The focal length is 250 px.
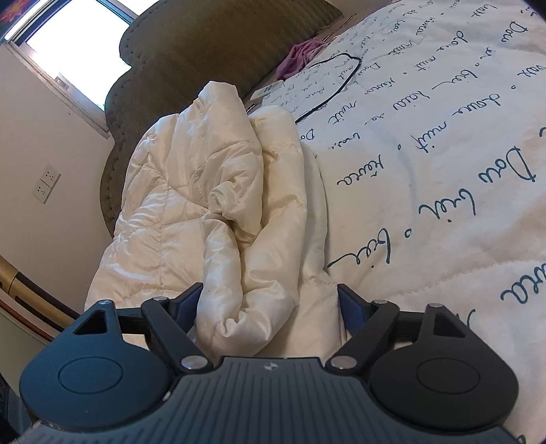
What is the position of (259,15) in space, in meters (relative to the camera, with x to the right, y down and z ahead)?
(-0.057, -1.277, 1.122)

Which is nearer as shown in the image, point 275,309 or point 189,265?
point 275,309

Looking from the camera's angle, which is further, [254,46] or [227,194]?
[254,46]

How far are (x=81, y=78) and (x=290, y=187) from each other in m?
1.422

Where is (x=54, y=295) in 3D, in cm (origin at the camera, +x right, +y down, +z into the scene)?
(-111.2, 34.0, 93.4)

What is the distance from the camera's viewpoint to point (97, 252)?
104.1 centimetres

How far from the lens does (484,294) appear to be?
0.265 feet

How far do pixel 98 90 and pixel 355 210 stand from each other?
54.22 inches

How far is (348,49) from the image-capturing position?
41.4 centimetres

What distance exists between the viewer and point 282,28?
1208 millimetres

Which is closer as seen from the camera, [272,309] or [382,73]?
[272,309]

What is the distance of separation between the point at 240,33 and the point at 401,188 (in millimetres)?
1449

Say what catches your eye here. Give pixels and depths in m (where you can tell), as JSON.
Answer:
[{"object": "jacket", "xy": [222, 205], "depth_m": 0.146}, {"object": "pink cloth", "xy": [300, 55], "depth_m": 0.737}, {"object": "black cable", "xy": [346, 81]}]

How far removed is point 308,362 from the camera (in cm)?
5.7

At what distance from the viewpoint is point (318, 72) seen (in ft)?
1.459

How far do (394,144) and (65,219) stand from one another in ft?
4.358

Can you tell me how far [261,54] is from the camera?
1194 mm

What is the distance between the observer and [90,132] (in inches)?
36.74
